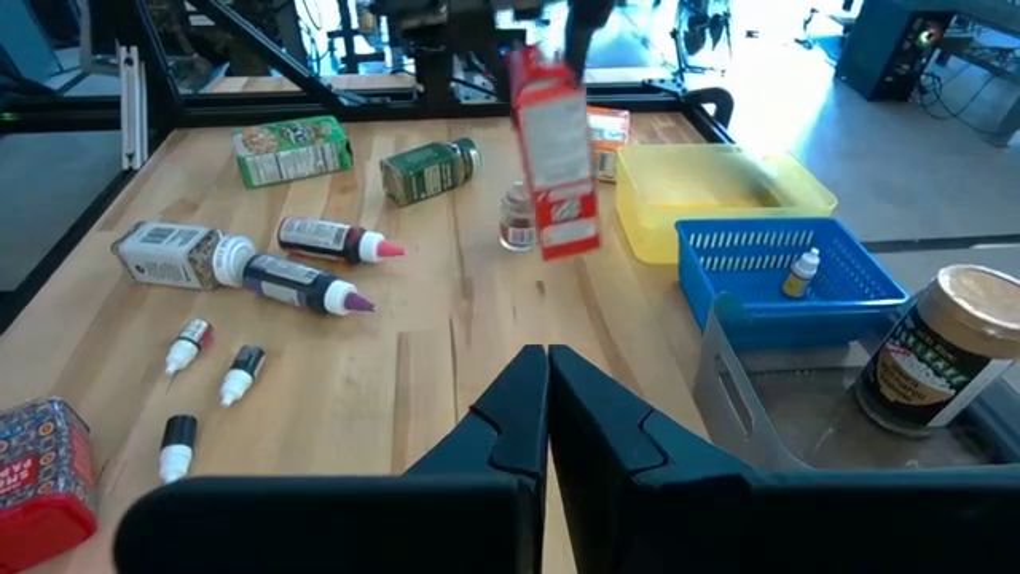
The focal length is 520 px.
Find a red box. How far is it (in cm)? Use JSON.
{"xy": [547, 93], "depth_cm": 28.7}
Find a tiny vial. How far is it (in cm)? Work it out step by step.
Position in the image: (249, 359)
Endpoints: (224, 406), (257, 346)
Apparent size = √((257 - 224)² + (406 - 346)²) = 68 px
Physical size ≈ 4.9 cm
Distance from the camera = focal length · physical size / apparent size = 520 · 4.9 / 68 = 37.5 cm
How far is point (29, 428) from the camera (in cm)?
31.2
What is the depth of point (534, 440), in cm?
6.6
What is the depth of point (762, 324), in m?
0.376
